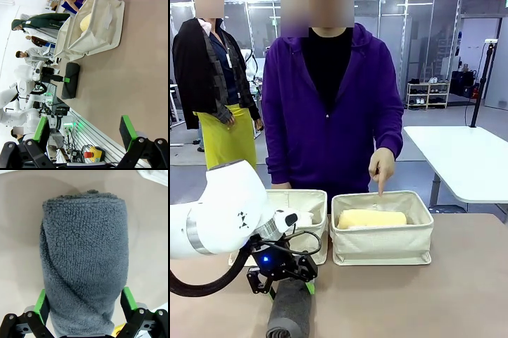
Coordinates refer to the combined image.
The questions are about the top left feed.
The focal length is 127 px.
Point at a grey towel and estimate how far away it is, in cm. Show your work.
Pixel: (71, 81)
Edges: (67, 98), (73, 62)
Size in the image = √((73 - 67)² + (98 - 62)²) = 36 px
Physical size ≈ 21.0 cm
Distance from the camera = focal length · physical size / size in the image = 127 · 21.0 / 36 = 74.1 cm
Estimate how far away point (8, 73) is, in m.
4.08
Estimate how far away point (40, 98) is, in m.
2.14
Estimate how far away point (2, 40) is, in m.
3.95
